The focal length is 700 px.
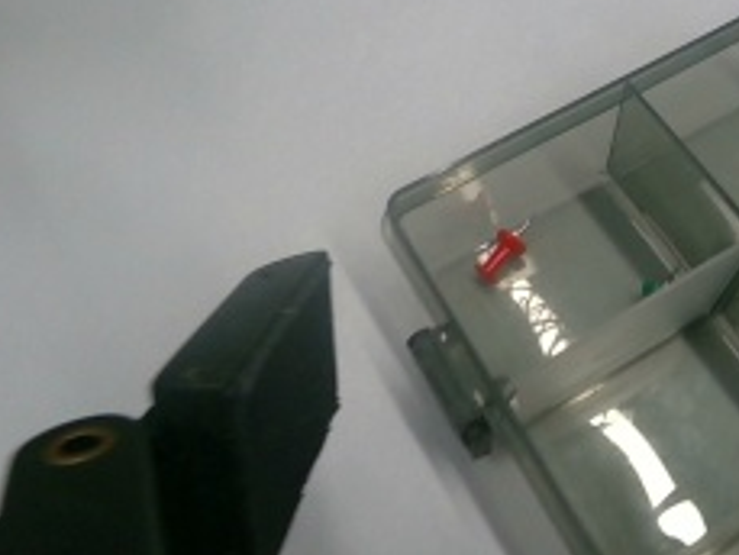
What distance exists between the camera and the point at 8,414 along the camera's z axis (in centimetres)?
19.2

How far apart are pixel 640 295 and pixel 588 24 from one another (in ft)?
0.311

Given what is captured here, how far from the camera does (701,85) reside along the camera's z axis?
0.574ft

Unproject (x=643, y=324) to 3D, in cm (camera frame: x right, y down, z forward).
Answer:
(5.8, 1.0, 14.2)

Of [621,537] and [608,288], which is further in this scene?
[608,288]

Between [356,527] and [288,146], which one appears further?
[288,146]

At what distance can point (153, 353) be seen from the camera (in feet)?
0.631

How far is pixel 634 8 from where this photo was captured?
214 mm

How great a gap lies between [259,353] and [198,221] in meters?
0.139

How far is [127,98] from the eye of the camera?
0.230m

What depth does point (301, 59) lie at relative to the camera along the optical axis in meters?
0.226

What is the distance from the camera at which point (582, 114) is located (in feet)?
0.514

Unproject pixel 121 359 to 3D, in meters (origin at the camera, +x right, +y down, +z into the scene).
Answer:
(-0.062, 0.021, 0.193)

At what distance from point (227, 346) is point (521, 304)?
0.115 m

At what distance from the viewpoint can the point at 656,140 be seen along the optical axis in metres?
0.153

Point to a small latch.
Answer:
[453, 385]

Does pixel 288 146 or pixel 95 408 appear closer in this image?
pixel 95 408
